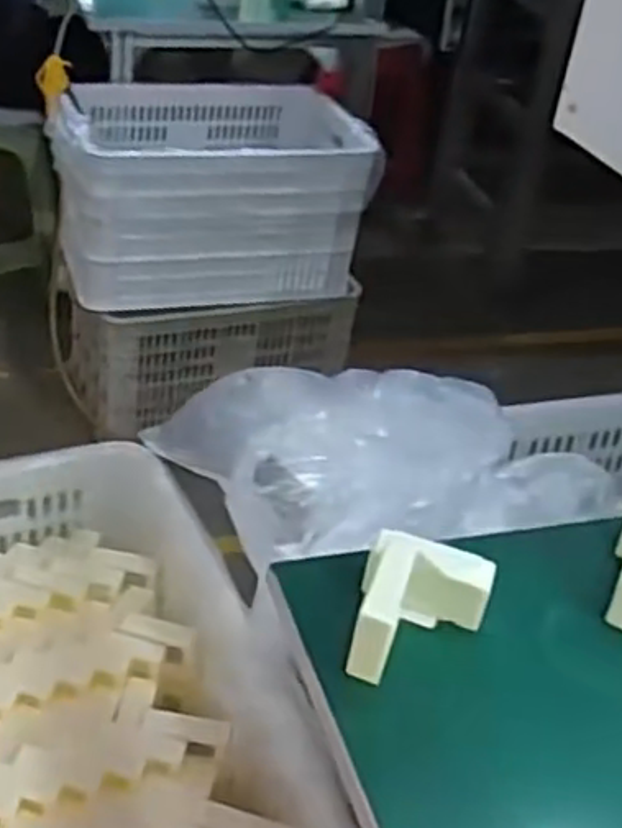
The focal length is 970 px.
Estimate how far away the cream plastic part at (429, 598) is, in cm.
60.6
